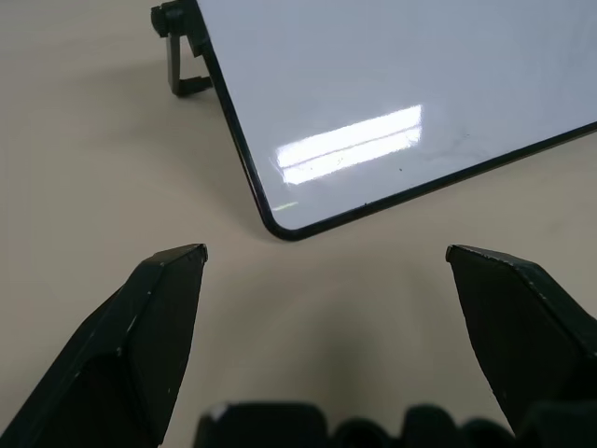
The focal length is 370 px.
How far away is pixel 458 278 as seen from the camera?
0.326 feet

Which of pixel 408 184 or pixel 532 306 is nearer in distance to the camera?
pixel 532 306

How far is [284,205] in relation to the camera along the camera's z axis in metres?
0.16

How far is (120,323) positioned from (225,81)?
0.404 feet

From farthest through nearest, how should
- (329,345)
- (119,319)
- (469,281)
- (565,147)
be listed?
(565,147), (329,345), (469,281), (119,319)

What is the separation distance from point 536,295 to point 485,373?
0.03 m

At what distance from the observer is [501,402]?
7.8 cm

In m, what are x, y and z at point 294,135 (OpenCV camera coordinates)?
(-0.002, -0.040, 0.162)

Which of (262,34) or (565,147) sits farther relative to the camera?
(565,147)

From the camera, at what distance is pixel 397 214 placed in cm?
17.4

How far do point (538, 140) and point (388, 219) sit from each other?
0.10m

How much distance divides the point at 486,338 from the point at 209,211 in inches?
5.19

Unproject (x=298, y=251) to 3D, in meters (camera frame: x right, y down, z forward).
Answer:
(0.000, 0.011, 0.164)

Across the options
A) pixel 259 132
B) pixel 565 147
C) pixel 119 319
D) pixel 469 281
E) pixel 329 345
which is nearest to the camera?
pixel 119 319

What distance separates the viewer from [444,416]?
5.5cm

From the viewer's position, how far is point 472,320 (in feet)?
0.30

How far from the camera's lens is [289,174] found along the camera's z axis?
0.16 meters

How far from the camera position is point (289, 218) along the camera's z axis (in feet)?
0.51

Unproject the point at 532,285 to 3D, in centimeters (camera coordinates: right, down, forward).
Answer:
(4.5, 1.1, 7.0)

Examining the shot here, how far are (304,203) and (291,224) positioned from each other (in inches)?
0.43

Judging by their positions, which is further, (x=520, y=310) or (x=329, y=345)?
(x=329, y=345)

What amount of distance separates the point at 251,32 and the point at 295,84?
30 mm

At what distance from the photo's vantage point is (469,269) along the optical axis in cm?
9.3
